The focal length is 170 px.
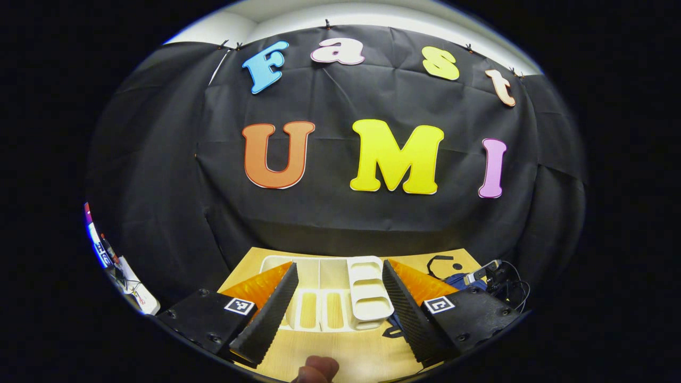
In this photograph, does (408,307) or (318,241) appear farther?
(318,241)

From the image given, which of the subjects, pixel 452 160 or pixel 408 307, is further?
pixel 452 160

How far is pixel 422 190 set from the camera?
551 millimetres

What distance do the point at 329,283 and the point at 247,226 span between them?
0.457m

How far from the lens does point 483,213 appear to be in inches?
21.26

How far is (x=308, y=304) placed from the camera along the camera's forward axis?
0.392 meters

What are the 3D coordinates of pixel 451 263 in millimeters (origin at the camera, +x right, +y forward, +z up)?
(520, 595, -366)

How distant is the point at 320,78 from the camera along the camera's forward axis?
47.1cm

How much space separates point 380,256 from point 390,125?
1.916ft

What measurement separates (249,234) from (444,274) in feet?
2.903

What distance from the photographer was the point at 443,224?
58.6cm

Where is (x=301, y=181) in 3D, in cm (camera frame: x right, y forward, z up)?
(-13.6, 57.7, 4.8)

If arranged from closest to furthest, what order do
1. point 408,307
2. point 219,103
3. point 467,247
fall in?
1. point 408,307
2. point 219,103
3. point 467,247

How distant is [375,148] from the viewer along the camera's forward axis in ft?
1.731

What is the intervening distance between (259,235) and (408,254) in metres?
0.663

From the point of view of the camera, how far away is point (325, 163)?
0.557 meters

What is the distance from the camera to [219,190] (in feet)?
1.903

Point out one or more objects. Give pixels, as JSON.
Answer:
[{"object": "blue schoolbag", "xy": [460, 280]}, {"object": "wooden table", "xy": [362, 359]}, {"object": "white bookshelf", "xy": [366, 287]}]
